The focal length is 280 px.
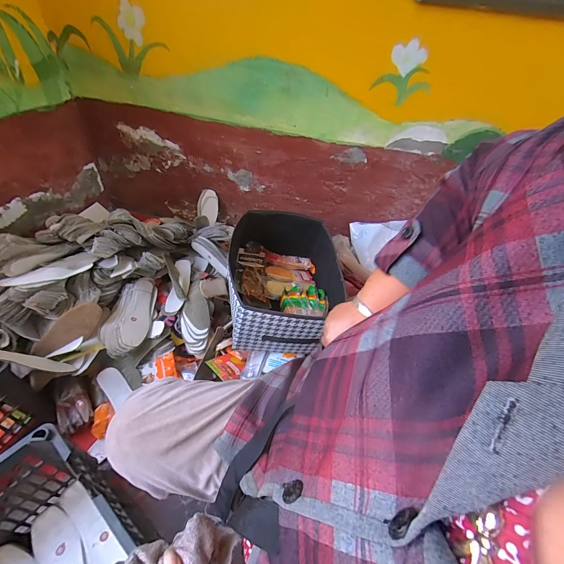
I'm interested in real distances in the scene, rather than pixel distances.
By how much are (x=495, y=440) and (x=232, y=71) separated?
4.154 ft

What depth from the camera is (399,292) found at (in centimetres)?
34.0

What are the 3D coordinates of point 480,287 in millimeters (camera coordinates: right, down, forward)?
(111, 3, 156)

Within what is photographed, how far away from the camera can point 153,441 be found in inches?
15.41

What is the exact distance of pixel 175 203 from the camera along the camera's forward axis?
4.794 ft

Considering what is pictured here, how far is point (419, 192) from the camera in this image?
3.747ft

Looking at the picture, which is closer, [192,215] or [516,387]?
[516,387]

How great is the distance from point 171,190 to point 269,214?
2.452 feet

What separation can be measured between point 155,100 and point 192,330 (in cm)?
99.1

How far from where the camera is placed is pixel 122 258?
901 millimetres

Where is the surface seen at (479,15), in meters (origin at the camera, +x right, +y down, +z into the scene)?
(0.549, -0.742, 0.775)

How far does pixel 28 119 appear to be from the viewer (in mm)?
1040

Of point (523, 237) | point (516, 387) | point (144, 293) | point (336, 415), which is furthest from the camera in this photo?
point (144, 293)

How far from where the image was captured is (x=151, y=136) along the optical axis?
4.119ft

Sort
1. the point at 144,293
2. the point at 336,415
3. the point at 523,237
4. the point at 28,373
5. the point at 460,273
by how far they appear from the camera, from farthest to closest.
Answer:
the point at 144,293 → the point at 28,373 → the point at 336,415 → the point at 460,273 → the point at 523,237

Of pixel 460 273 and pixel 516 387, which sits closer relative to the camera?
pixel 516 387

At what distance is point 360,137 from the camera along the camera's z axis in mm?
1061

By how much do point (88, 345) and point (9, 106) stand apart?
0.967 metres

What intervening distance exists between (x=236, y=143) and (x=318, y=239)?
23.16 inches

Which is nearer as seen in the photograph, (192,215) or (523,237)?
(523,237)

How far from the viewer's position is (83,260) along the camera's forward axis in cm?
83.7

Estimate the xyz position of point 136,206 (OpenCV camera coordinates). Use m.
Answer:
(-0.816, -0.423, 1.558)

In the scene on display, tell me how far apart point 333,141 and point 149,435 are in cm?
111.4
